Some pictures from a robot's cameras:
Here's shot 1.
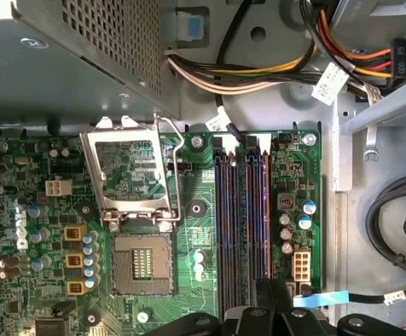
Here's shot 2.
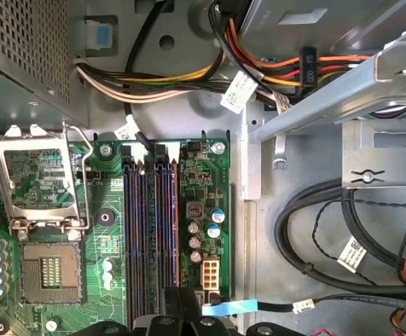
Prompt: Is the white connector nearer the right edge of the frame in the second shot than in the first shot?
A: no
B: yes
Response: A

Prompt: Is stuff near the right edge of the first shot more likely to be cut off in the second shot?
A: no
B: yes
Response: A

